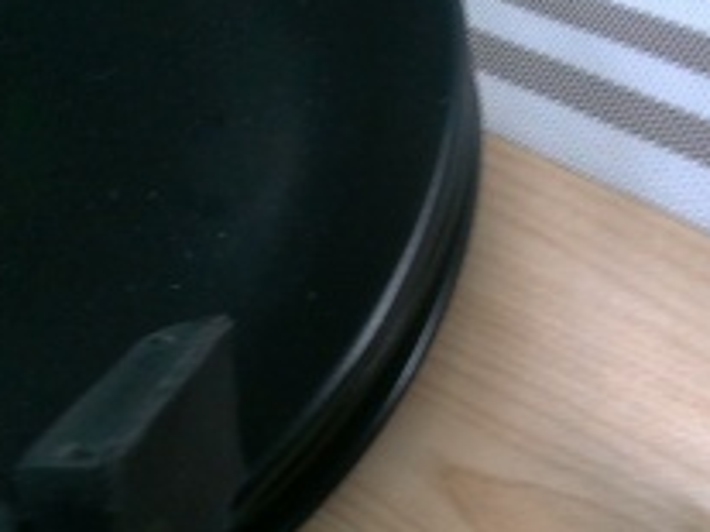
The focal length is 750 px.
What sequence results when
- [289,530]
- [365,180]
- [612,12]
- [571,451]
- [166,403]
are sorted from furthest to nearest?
[612,12] → [365,180] → [571,451] → [289,530] → [166,403]

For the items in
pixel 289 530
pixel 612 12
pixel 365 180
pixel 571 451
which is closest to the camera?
pixel 289 530

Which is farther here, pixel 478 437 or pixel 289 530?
pixel 478 437

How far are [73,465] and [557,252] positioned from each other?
4.84 inches

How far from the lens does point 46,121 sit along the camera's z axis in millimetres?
221

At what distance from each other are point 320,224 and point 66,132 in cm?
9.0

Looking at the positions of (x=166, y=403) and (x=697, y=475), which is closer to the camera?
(x=166, y=403)

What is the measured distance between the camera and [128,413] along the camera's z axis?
0.073m

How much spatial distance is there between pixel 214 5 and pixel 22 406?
0.379ft

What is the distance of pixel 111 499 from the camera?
0.065 meters

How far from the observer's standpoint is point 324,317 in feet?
0.494

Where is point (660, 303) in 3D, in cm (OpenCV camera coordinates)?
(6.4, 0.8, 15.1)

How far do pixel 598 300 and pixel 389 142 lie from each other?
5.7 cm

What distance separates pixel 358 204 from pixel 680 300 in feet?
0.235

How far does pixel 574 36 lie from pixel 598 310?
7.8 centimetres

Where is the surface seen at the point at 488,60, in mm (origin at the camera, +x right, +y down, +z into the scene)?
(36, -54, 198)

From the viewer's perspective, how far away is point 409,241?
0.449 feet

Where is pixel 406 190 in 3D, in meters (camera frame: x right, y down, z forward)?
(0.011, -0.015, 0.156)

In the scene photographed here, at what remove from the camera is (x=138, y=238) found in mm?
194

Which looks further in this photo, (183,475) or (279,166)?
(279,166)

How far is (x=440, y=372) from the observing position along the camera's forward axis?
161 millimetres

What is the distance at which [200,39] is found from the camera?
21.1 centimetres

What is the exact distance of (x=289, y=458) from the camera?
4.47 inches
